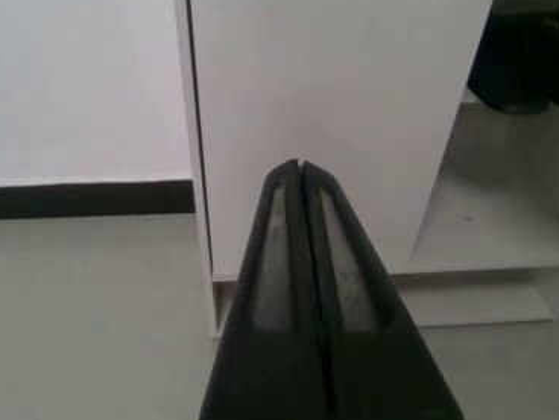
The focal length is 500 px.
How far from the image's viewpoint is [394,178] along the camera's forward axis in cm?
50.8

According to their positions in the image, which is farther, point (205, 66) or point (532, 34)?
point (532, 34)

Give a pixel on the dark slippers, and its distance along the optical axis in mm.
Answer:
(543, 64), 552 mm

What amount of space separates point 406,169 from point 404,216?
68mm

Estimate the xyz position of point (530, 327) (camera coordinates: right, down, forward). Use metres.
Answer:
(0.365, 0.171, 0.737)

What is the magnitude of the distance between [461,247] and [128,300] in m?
0.476

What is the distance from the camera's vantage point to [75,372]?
2.158ft

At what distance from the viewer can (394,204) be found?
0.534m

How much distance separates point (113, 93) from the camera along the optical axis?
700mm

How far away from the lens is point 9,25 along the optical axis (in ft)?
2.034

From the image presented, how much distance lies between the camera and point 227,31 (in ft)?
1.240

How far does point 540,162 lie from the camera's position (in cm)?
73.2

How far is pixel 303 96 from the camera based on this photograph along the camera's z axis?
42.9 cm

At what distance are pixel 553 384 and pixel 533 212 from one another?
23.1 centimetres

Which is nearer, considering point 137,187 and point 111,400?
point 111,400

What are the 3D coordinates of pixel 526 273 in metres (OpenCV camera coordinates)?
(0.368, 0.094, 0.756)

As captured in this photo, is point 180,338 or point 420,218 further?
point 180,338

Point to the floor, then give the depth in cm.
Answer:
[3,330], 69.3 cm

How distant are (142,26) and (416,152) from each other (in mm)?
394
